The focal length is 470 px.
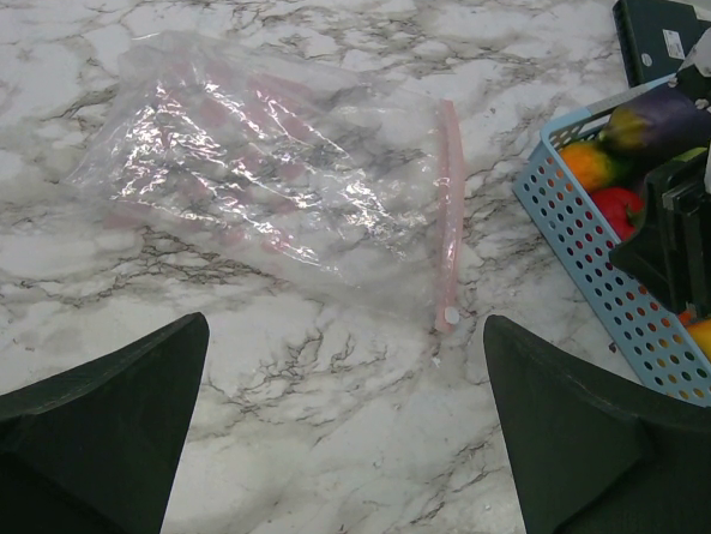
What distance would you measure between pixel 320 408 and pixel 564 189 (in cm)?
27.8

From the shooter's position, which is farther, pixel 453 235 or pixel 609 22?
pixel 609 22

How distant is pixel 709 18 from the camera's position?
0.64 m

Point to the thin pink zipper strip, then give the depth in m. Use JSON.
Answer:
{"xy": [450, 213], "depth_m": 0.457}

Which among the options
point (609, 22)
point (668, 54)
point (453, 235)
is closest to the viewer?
point (453, 235)

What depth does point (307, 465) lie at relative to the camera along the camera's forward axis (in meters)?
0.36

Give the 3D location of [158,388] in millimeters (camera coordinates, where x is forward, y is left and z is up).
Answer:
(115, 48, -30)

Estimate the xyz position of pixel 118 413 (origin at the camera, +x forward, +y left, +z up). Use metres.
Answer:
(0.096, 0.049, -0.030)

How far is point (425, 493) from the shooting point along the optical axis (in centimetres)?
36.0

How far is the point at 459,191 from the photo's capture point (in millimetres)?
468

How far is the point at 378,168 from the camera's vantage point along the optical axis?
46.5 cm

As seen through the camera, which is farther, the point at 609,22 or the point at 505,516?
the point at 609,22

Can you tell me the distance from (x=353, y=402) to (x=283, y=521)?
3.87 inches

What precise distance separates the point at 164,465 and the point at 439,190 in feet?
1.29

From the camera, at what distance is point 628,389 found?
0.281ft

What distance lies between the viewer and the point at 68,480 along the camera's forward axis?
0.266 feet

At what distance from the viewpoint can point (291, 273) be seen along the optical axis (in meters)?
0.41

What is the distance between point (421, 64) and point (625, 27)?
0.28 meters
